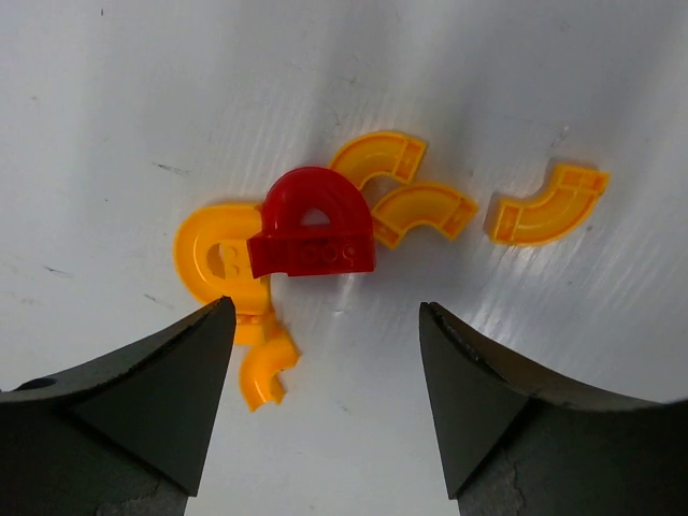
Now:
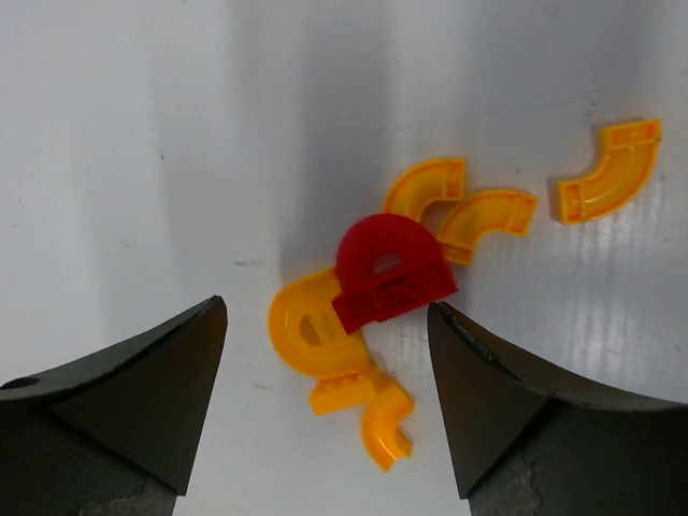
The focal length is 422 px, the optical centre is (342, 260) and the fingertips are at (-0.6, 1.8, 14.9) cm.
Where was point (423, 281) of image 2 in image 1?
[344, 250]
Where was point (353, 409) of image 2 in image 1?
[238, 348]
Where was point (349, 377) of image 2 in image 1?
[243, 317]
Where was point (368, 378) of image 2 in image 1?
[261, 324]
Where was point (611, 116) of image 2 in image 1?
[571, 155]
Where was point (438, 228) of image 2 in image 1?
[376, 203]
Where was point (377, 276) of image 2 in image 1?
[301, 230]
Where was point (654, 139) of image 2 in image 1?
[597, 191]
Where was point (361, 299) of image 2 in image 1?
[278, 247]
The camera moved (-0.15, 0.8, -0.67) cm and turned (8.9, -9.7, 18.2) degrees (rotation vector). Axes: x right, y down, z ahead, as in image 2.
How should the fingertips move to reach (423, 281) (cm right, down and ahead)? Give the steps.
Same point in image 1: (344, 250)
Lens distortion: small
Corrected for the turn = (344, 250) rotated by (-8.9, 9.7, -18.2) degrees = (423, 304)
Parallax in y = 304 - 281 = 23 px
Pixels from centre = 304 - 260 = 44 px
Depth = (focal length * move down - pixels from centre * move ahead) / parallax = (422 * 0.8 - 44 * (-0.67)) / 23 = (337.6 - (-29.48)) / 23 = 367.08 / 23 = 16.0 cm
Right of the camera = (x - centre x) * depth / focal length = (423 - 342) * 16.0 / 422 = 3.1 cm
Down from the camera = (y - centre y) * depth / focal length = (281 - 260) * 16.0 / 422 = 0.8 cm
From the fingertips = (right, down, depth) - fingertips = (3.1, 0.8, 16.0) - (-0.6, 1.8, 14.9) = (3.7, -1.0, 1.1) cm
Would the fingertips close on that exact spot? maybe
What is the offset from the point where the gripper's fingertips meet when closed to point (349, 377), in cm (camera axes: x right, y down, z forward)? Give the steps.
Same point in image 1: (243, 317)
Lens distortion: small
Corrected for the turn = (243, 317) rotated by (-8.9, 9.7, -18.2) degrees = (346, 401)
Parallax in y = 401 - 377 = 24 px
Pixels from centre = 401 - 260 = 141 px
Depth = (focal length * move down - pixels from centre * move ahead) / parallax = (422 * 0.8 - 141 * (-0.67)) / 24 = (337.6 - (-94.47)) / 24 = 432.07 / 24 = 18.0 cm
Right of the camera = (x - centre x) * depth / focal length = (349 - 342) * 18.0 / 422 = 0.3 cm
Down from the camera = (y - centre y) * depth / focal length = (377 - 260) * 18.0 / 422 = 5.0 cm
From the fingertips = (right, down, depth) - fingertips = (0.3, 5.0, 18.0) - (-0.6, 1.8, 14.9) = (0.9, 3.2, 3.1) cm
Would the fingertips close on that exact spot? no
